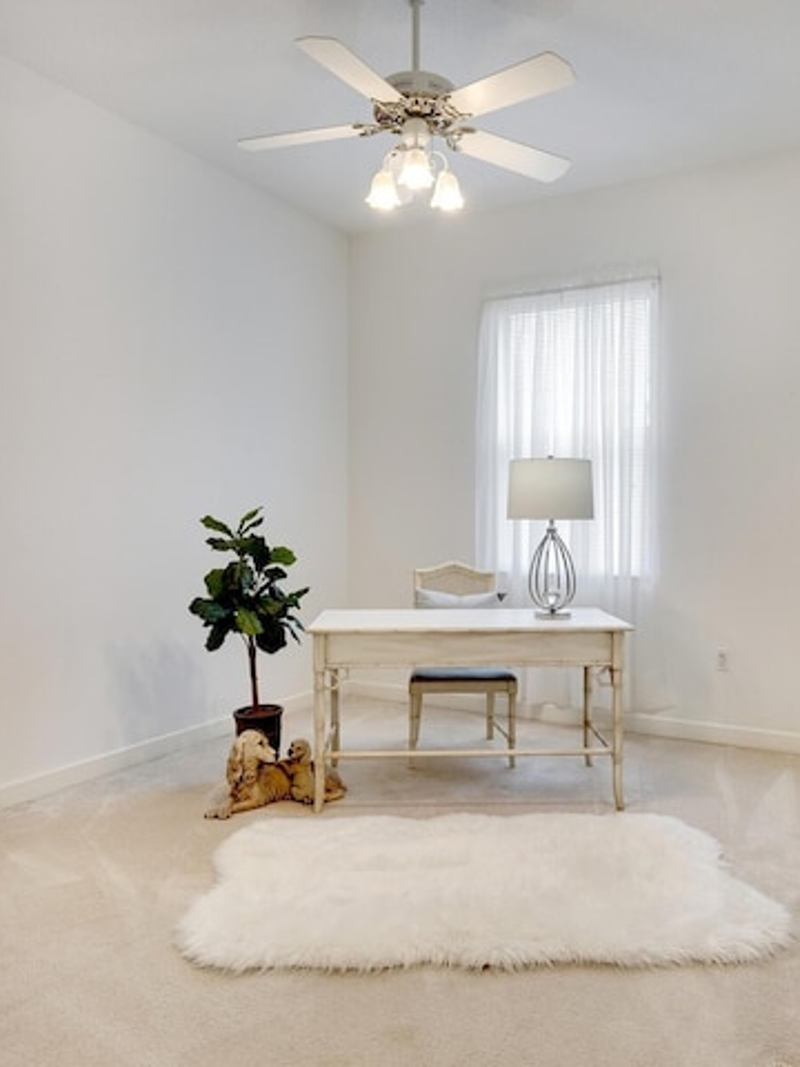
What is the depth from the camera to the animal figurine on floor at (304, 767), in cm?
342.8
